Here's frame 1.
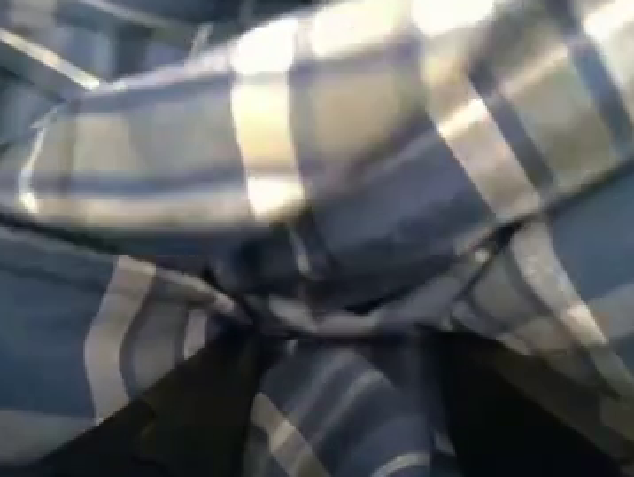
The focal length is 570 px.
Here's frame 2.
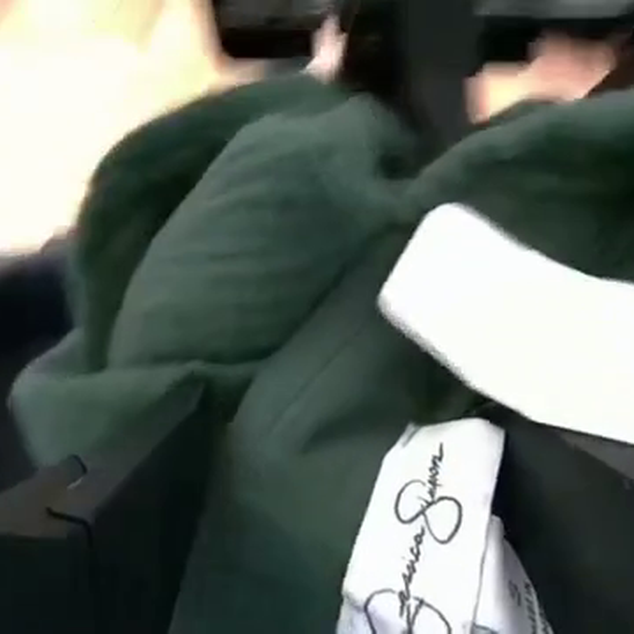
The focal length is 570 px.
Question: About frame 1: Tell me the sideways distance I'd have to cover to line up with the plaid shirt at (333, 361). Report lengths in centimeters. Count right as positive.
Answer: -0.4

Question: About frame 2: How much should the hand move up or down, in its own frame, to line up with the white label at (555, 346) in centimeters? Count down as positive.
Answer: -2.0

